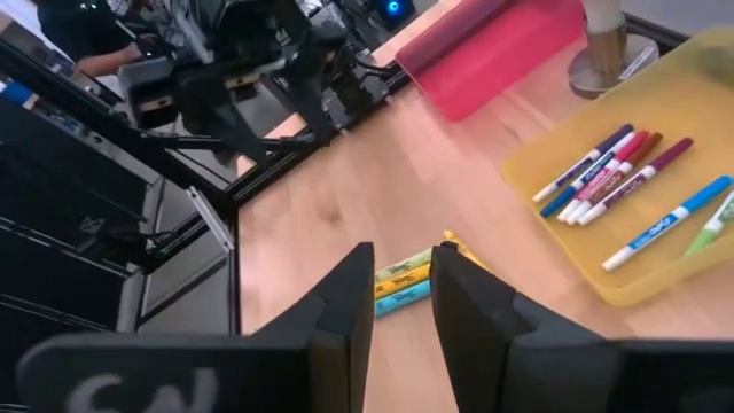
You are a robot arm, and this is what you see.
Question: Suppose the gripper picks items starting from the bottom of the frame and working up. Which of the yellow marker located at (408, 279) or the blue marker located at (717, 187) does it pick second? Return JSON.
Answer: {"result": "the blue marker"}

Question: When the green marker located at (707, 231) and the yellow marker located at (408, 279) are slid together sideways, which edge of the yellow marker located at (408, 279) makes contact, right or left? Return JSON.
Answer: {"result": "right"}

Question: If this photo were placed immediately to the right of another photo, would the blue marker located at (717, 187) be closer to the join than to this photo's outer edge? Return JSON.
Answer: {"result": "no"}

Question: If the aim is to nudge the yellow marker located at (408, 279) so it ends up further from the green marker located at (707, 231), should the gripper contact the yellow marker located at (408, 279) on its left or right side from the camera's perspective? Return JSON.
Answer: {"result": "right"}

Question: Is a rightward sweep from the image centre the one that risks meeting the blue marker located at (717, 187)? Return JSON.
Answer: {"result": "yes"}

